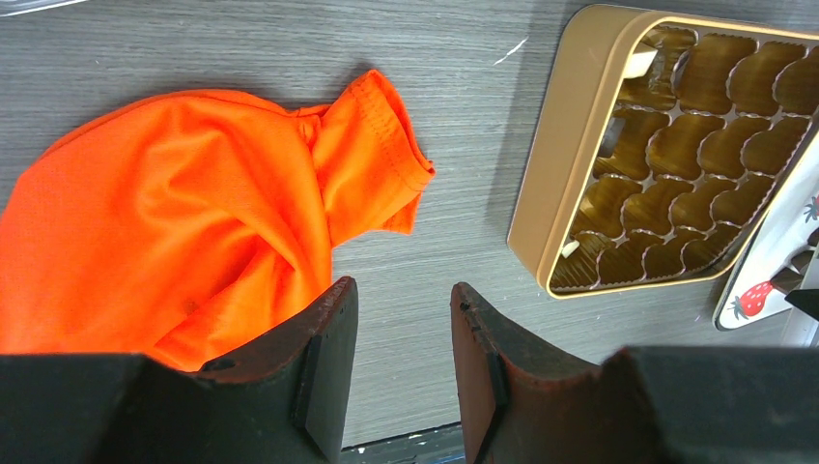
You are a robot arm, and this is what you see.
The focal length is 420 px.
Input: Robot self-check: advance 6 inches in gripper direction; still short of the orange cloth seen at (183, 210)? True or false?
Output: False.
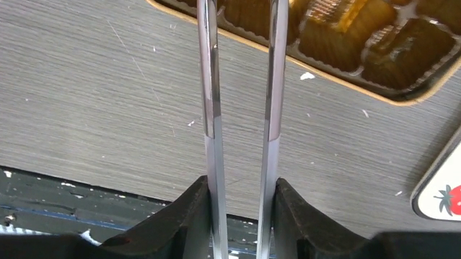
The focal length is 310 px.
Input: Robot self-check: advance 5.6 inches in gripper direction; still short of the gold tin seen at (389, 25)? True or false?
Output: False.
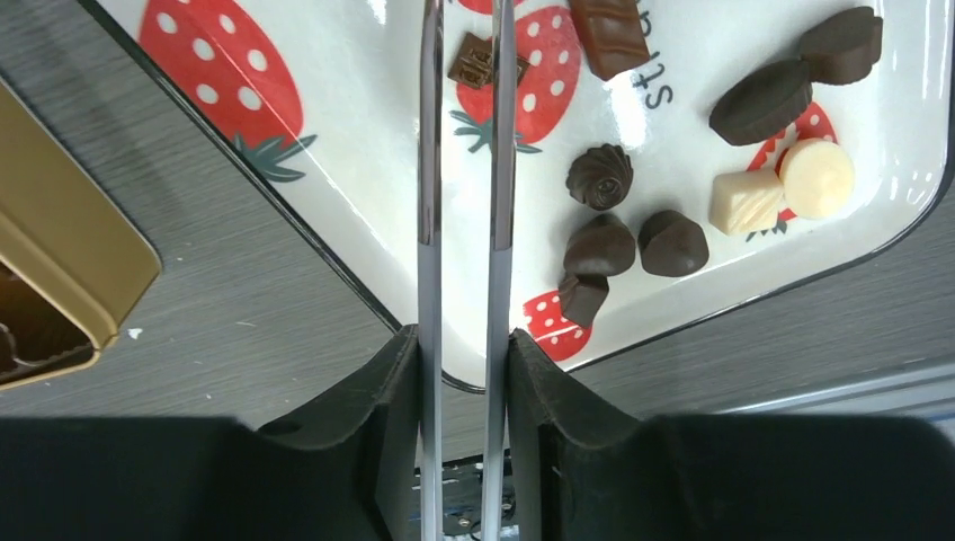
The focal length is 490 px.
Input: Robot self-check: advance 2 inches in gripper direction; still short of the white strawberry tray seen at (296, 72)? True or false?
Output: True.
